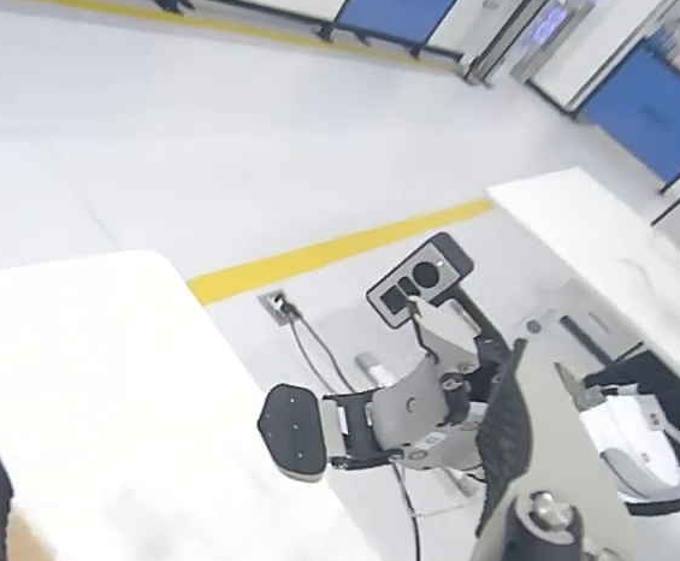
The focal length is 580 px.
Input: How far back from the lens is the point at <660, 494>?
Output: 36cm
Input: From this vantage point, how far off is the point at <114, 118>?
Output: 193cm
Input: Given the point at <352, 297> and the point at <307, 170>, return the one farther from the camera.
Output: The point at <307, 170>
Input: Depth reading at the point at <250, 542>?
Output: 48cm
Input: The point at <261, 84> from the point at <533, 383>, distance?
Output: 291cm
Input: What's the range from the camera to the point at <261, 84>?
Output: 283cm
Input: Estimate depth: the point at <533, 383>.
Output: 11cm
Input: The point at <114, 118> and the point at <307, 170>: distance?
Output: 86cm
